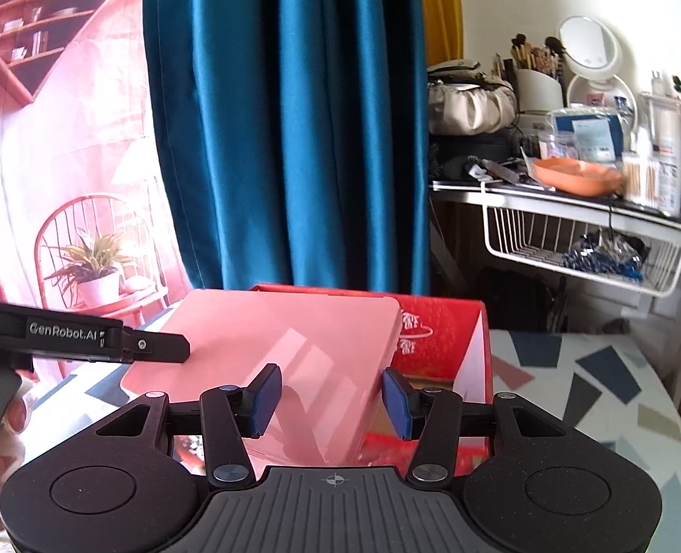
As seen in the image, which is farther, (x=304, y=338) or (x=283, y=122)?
(x=283, y=122)

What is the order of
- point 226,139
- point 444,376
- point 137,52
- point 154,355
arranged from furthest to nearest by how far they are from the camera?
1. point 137,52
2. point 226,139
3. point 444,376
4. point 154,355

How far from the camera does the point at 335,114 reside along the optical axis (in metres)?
0.51

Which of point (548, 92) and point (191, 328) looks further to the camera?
point (548, 92)

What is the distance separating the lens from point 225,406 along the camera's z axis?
0.08 m

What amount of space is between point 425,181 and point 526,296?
485 millimetres

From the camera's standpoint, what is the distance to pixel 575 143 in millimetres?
507

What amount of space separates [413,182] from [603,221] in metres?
0.32

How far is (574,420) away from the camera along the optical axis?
0.31m

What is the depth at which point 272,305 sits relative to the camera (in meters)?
0.19

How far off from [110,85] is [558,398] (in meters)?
1.24

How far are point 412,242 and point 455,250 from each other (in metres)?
0.36

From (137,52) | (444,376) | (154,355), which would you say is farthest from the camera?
(137,52)

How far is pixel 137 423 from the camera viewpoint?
7.3 centimetres

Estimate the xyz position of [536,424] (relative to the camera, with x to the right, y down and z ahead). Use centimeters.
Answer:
(5.1, 3.7, 7.1)

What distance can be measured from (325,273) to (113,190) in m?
0.70

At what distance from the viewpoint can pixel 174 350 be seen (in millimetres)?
164

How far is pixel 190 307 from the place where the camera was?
21.2 centimetres

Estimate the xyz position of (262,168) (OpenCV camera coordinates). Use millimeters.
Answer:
(-127, -178, 526)

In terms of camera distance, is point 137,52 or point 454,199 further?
point 137,52

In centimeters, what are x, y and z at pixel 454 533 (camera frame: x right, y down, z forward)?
(1.8, 3.9, 3.9)

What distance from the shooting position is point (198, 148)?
54.3 cm

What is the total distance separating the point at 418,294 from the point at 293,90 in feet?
1.33
